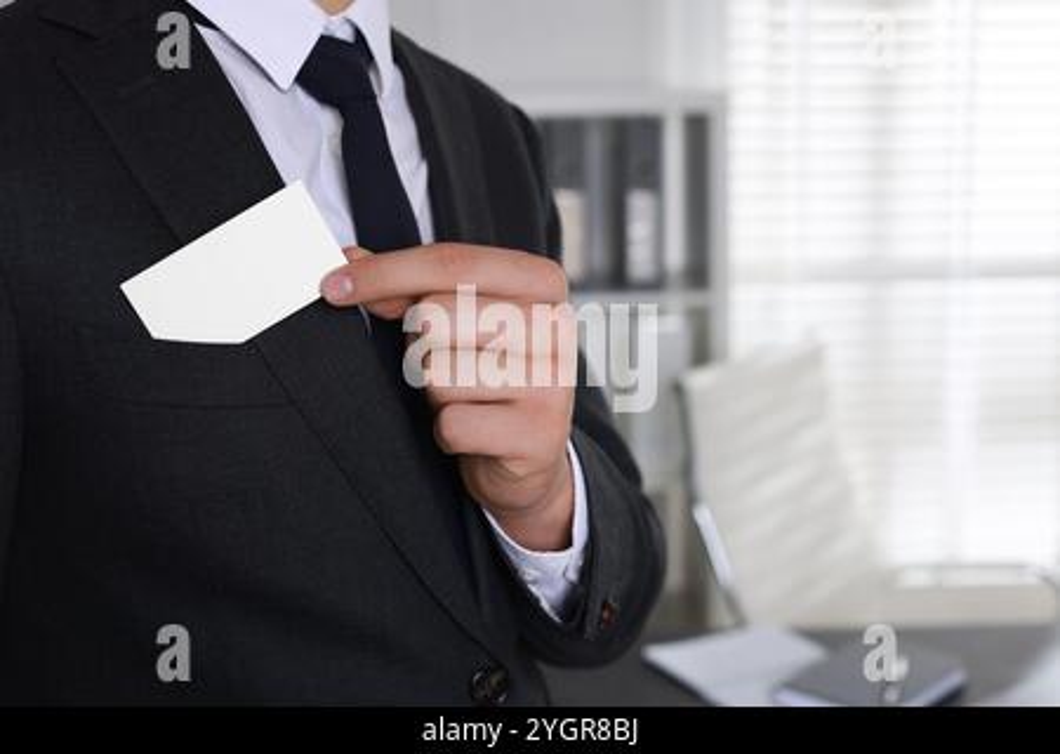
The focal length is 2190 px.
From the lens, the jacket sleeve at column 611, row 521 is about 109.4 cm away.
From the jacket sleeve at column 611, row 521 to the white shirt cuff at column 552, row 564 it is 4.0 cm.
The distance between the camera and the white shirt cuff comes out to 107.7 cm.
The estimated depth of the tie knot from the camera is 106.7 cm.
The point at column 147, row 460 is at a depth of 98.4 cm.
